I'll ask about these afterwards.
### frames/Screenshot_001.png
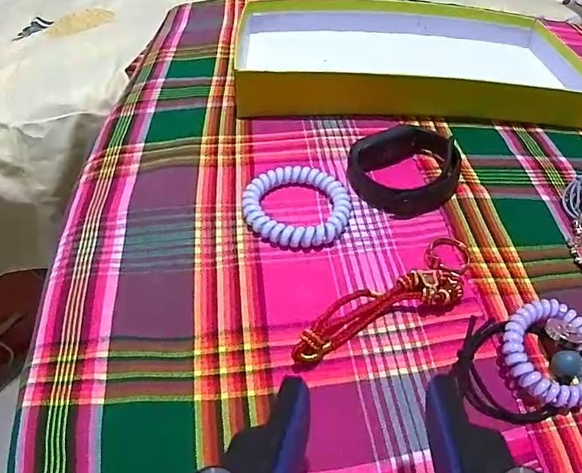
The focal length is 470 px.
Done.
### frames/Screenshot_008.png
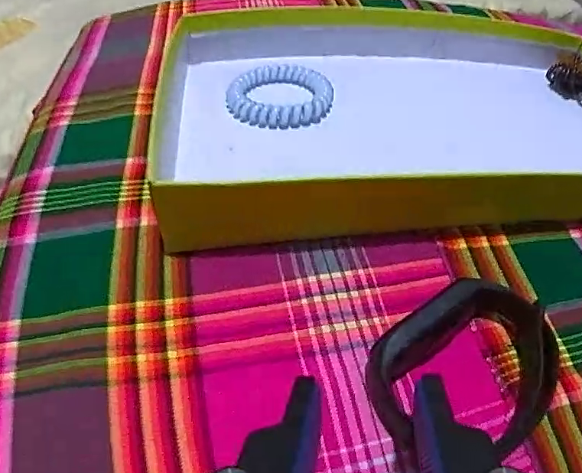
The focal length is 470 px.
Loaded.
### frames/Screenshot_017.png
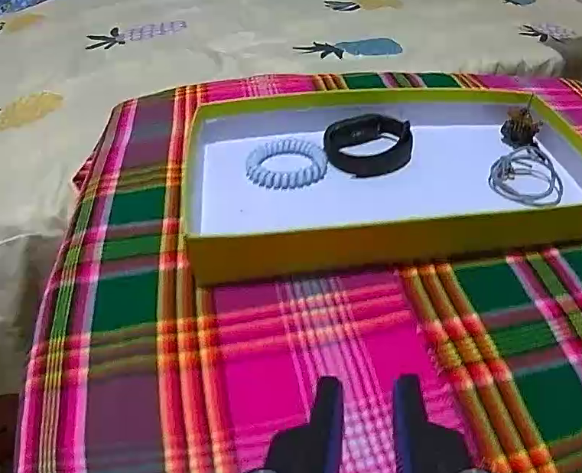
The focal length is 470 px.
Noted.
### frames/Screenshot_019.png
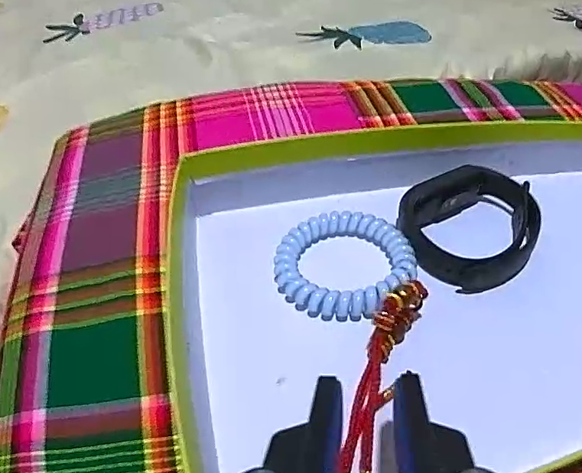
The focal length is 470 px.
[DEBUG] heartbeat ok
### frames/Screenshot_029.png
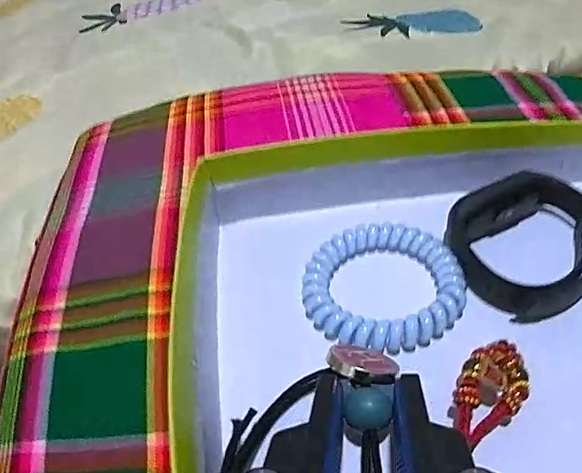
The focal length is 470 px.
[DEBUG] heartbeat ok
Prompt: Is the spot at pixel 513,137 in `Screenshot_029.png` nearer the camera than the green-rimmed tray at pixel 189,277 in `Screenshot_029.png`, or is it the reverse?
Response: The green-rimmed tray at pixel 189,277 in `Screenshot_029.png`.

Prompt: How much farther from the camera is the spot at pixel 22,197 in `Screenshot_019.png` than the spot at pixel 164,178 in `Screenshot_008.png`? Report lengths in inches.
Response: 6.4 inches.

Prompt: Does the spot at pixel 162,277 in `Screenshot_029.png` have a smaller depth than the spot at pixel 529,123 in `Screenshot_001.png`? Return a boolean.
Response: True

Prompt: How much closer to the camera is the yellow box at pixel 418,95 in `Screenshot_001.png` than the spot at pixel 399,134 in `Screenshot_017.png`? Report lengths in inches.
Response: 1.9 inches.

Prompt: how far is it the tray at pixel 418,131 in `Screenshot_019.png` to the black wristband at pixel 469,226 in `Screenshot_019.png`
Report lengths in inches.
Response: 1.9 inches.

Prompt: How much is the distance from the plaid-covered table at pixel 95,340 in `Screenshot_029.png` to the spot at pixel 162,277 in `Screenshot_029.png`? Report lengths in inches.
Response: 1.4 inches.

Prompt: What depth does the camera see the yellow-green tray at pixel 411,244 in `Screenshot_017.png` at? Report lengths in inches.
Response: 9.5 inches.

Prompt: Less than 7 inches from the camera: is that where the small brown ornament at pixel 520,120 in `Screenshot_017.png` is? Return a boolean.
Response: False

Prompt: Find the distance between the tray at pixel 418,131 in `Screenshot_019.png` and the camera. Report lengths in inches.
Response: 8.1 inches.

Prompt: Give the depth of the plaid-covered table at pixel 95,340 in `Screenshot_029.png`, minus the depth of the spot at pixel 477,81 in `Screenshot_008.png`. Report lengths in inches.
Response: -4.3 inches.

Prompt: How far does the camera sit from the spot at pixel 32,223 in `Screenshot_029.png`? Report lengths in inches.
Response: 12.4 inches.

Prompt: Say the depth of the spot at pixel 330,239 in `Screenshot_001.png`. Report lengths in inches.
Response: 8.7 inches.

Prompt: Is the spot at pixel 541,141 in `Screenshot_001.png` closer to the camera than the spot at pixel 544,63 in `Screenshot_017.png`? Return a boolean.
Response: True

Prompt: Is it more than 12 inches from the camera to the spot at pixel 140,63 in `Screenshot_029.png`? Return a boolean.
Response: True

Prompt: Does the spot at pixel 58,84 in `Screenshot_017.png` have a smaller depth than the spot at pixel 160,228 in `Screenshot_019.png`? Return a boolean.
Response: False

